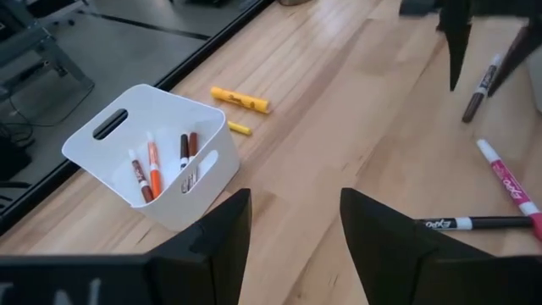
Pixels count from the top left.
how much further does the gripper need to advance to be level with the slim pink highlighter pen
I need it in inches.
Approx. 5.0 inches

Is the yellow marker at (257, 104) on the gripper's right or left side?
Left

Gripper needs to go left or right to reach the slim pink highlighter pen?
Right

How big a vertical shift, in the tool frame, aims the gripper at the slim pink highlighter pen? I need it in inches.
Down 2.8 inches

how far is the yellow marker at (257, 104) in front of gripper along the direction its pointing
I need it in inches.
Approx. 12.5 inches

